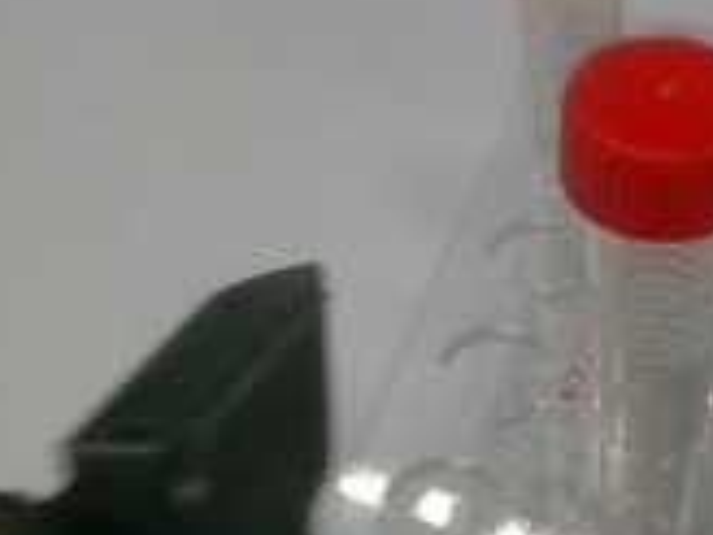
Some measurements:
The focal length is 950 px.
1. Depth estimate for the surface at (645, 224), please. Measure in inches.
Roughly 3.5in from the viewpoint.
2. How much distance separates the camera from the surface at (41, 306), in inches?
Estimated at 10.5in.
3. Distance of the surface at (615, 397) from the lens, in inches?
The surface at (615, 397) sits about 4.5in away.
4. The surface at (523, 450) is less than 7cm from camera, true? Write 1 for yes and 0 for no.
0
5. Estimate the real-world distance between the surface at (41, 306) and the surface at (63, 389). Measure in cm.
It's about 3.0cm.
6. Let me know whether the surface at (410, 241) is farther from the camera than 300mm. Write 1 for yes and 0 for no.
0
